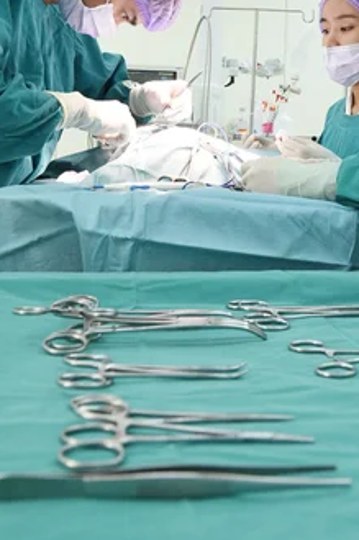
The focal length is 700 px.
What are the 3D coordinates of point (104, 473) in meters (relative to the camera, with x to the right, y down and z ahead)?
(-0.05, 0.13, 0.48)

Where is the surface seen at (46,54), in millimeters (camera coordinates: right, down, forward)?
(-360, -584, 1867)

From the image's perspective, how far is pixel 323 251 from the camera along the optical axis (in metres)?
1.22

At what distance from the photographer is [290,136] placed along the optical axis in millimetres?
1826

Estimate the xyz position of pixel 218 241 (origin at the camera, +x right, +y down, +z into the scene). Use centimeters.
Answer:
(7, -5, 119)

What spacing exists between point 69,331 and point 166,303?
226mm

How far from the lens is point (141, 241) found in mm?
1172

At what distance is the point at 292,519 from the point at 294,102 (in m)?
4.86

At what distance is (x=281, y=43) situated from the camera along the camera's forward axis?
5.11 m

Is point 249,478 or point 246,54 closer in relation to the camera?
point 249,478

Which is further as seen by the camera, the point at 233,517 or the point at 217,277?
the point at 217,277

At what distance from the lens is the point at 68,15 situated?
187 centimetres

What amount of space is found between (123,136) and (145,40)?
126 inches

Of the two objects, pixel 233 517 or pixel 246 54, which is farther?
pixel 246 54

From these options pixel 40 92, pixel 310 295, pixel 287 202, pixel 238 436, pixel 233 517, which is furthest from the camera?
pixel 40 92

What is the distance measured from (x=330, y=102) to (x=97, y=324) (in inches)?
181

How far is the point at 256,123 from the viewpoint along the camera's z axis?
12.5 ft

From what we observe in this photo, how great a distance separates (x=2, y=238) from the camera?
1211 millimetres

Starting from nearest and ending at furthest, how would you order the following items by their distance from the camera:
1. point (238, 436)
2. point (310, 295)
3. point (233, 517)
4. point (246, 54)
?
1. point (233, 517)
2. point (238, 436)
3. point (310, 295)
4. point (246, 54)

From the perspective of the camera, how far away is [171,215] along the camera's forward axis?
3.88 ft

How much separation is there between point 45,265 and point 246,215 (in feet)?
1.19

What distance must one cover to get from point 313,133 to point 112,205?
167 inches

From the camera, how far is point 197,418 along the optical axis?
59 centimetres
